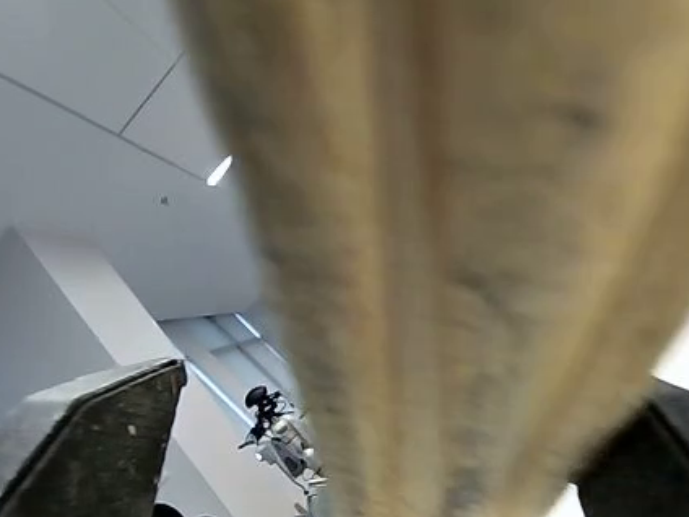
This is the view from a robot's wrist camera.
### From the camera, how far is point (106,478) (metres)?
0.070 metres

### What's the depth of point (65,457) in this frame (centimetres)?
6.2 centimetres

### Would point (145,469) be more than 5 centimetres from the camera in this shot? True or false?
True

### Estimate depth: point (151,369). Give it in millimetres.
88 millimetres

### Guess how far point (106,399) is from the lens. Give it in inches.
2.8 inches

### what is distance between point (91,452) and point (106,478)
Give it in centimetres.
0.6 centimetres

